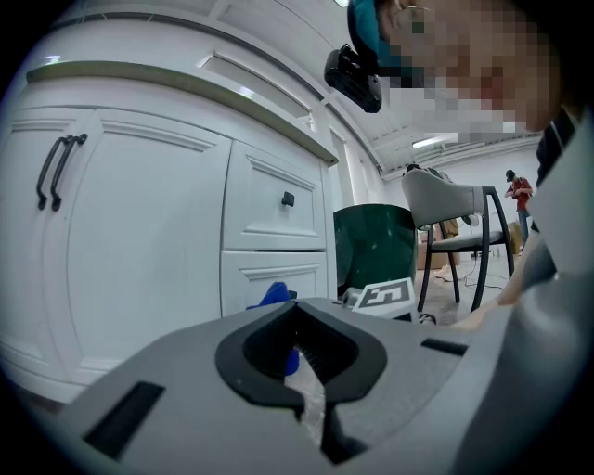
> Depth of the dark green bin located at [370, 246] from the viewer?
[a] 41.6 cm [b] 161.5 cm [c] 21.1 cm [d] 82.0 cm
d
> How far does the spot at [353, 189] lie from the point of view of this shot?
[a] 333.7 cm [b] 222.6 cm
b
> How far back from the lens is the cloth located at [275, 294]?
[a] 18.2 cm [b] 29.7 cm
a
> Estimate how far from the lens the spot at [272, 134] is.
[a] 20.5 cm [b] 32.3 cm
b
